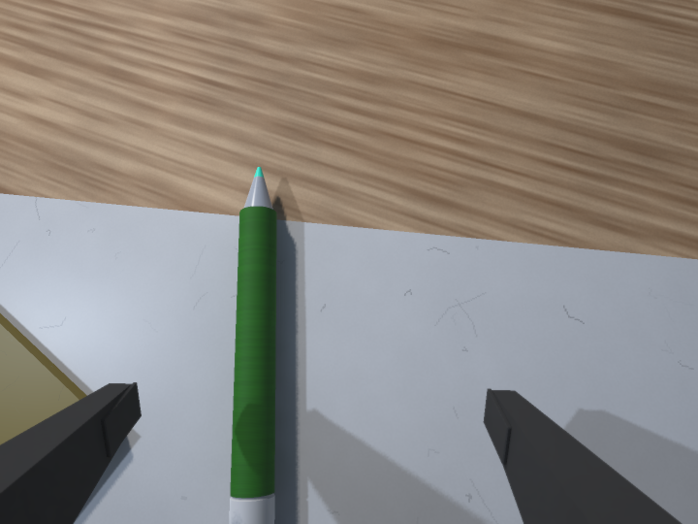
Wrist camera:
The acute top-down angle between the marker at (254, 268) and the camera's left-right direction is 88°.
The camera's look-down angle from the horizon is 72°.
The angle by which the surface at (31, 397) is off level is 0°.
